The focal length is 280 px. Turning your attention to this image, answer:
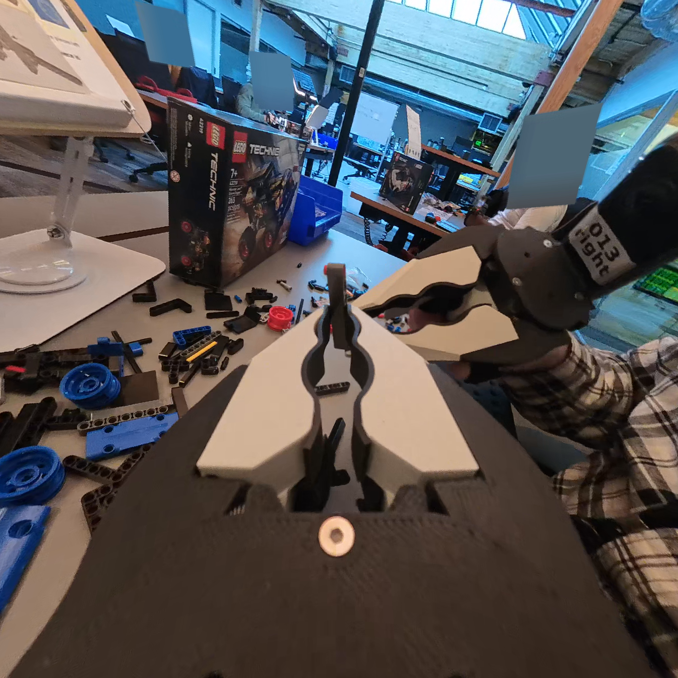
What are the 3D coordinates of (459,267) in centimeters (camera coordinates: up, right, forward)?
(4.5, 7.5, 17.7)

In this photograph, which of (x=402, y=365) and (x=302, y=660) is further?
(x=402, y=365)

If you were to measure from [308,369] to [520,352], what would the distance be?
135 millimetres

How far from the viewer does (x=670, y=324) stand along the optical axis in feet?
11.02

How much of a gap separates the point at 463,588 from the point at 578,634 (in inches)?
0.59

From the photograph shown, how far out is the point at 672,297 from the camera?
3536 millimetres

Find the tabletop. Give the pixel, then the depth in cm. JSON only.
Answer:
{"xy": [110, 319], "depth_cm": 29.9}

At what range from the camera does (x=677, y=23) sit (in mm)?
2759

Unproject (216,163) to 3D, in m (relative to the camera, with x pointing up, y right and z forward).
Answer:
(0.190, -0.132, 0.308)

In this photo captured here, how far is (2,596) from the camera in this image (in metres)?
0.13

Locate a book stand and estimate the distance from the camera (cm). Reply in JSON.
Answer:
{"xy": [55, 257], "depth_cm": 33.4}

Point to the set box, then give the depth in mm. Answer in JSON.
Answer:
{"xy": [227, 190], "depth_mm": 325}

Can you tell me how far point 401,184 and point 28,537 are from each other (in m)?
1.96

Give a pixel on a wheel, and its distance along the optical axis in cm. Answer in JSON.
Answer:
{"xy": [89, 385], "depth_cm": 22.1}

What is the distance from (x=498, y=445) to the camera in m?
0.07

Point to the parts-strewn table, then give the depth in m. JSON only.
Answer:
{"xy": [279, 264], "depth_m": 0.521}

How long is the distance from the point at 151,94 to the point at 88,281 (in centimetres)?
265.6

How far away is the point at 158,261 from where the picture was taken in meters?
0.41

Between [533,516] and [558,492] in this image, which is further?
[558,492]

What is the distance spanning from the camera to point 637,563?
0.606 ft

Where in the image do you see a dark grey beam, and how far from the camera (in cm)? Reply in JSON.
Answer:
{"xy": [336, 304], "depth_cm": 14.3}

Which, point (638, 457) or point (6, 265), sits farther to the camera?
point (6, 265)

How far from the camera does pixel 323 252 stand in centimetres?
63.7
